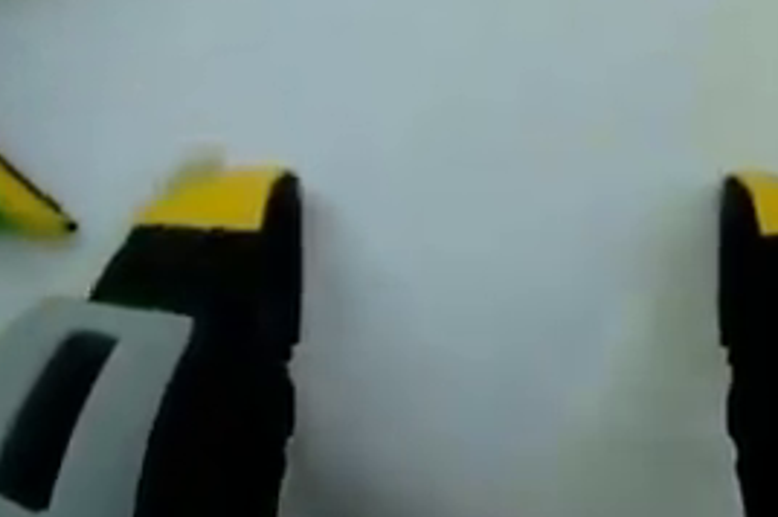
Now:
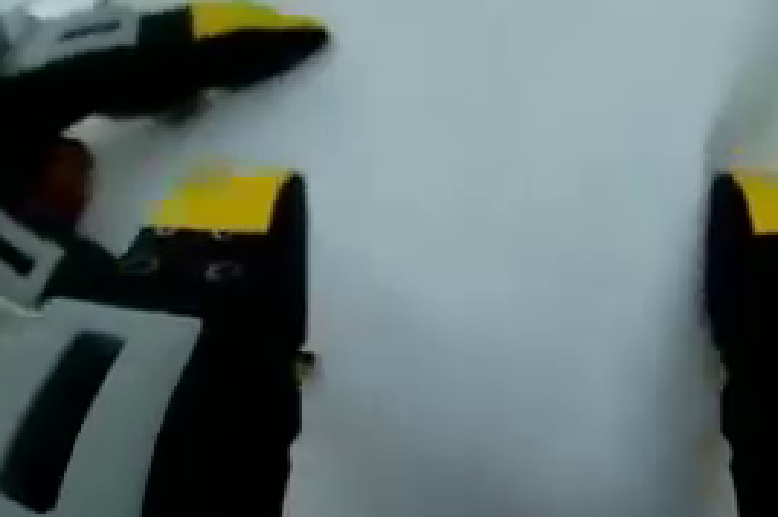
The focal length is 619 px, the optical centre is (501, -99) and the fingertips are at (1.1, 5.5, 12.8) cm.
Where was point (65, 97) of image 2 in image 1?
out of view
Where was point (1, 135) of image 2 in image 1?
out of view
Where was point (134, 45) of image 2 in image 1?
out of view
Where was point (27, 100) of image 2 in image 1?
out of view
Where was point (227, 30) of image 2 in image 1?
out of view
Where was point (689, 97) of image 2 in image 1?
[548, 70]
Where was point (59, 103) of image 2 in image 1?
out of view
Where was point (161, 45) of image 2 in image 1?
out of view
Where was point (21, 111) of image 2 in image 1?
out of view
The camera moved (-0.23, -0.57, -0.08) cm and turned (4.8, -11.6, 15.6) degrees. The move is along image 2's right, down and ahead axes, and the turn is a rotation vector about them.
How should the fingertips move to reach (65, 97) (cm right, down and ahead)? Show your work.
Same point in image 1: out of view, so can't triangulate
Depth by eye ≈ 17.3 cm
Right of the camera ≈ -15.7 cm
Down from the camera ≈ 7.1 cm
From the fingertips = (right, down, depth) - fingertips = (-15.7, 7.1, 17.3) - (1.1, 5.5, 12.8) = (-16.8, 1.6, 4.5) cm
Would the fingertips close on that exact spot? no
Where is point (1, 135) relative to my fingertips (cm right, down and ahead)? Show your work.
Same point in image 1: out of view, so can't triangulate
Depth by eye ≈ 14.7 cm
Right of the camera ≈ -17.1 cm
Down from the camera ≈ 8.0 cm
From the fingertips = (right, down, depth) - fingertips = (-17.1, 8.0, 14.7) - (1.1, 5.5, 12.8) = (-18.2, 2.5, 1.9) cm
Would the fingertips close on that exact spot? no
